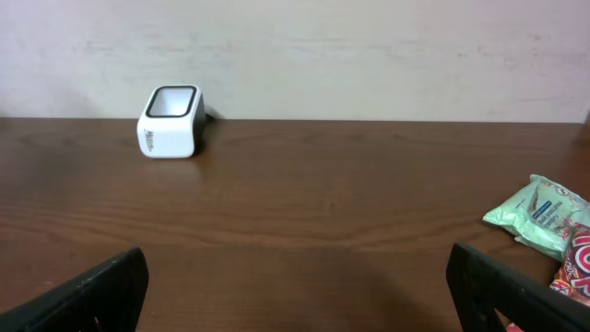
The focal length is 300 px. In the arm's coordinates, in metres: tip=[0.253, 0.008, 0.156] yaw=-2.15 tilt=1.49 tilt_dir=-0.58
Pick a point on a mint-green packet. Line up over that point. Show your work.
Mint-green packet: at (539, 213)
Where the gripper would land: below the image
Offset right in the image ≈ 0.270 m
Offset up in the image ≈ 0.197 m
Image right, in the arm's axes = (cos(yaw), sin(yaw)) = (cos(-2.15), sin(-2.15)) = (-0.547, -0.837)
Image up, in the arm's axes = (-sin(yaw), cos(yaw)) = (0.837, -0.547)
Move = offset right × image right + offset up × image up = 0.270 × (-0.547, -0.837) + 0.197 × (0.837, -0.547) = (0.017, -0.334) m
Goal = tip + move = (0.253, 0.008) + (0.017, -0.334) = (0.270, -0.326) m
Length of the move = √(0.017² + (-0.334)²) = 0.334 m
Lined up already (within 0.02 m)? 0.334 ≥ 0.02, so no
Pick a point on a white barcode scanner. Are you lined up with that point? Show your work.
White barcode scanner: at (171, 124)
Where the gripper would land: below the image
Offset right in the image ≈ -0.189 m
Offset up in the image ≈ 0.360 m
Image right, in the arm's axes = (cos(yaw), sin(yaw)) = (cos(-2.15), sin(-2.15)) = (-0.547, -0.837)
Image up, in the arm's axes = (-sin(yaw), cos(yaw)) = (0.837, -0.547)
Move = offset right × image right + offset up × image up = -0.189 × (-0.547, -0.837) + 0.360 × (0.837, -0.547) = (0.405, -0.039) m
Goal = tip + move = (0.253, 0.008) + (0.405, -0.039) = (0.658, -0.031) m
Length of the move = √(0.405² + (-0.039)²) = 0.407 m
Lined up (within 0.02 m)? 0.407 ≥ 0.02, so no
